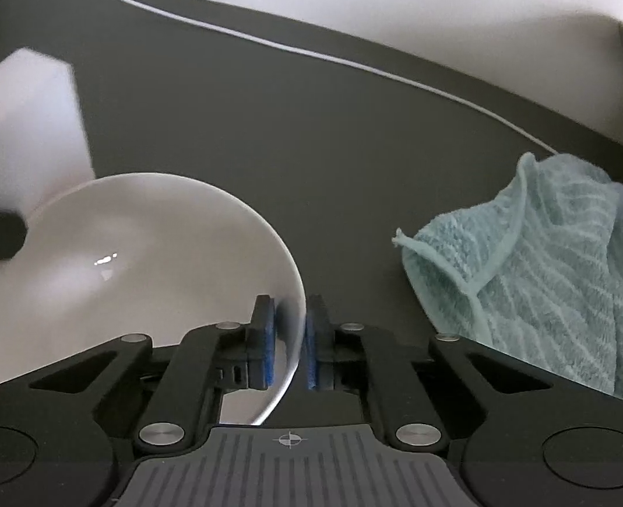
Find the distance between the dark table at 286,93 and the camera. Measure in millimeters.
around 316 mm
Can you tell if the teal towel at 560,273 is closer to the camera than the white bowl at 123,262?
no
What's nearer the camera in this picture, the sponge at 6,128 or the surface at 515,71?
the sponge at 6,128
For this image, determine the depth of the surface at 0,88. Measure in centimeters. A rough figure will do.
around 11 cm
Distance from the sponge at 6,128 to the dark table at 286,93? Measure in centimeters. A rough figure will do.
around 24 cm
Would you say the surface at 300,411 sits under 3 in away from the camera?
no
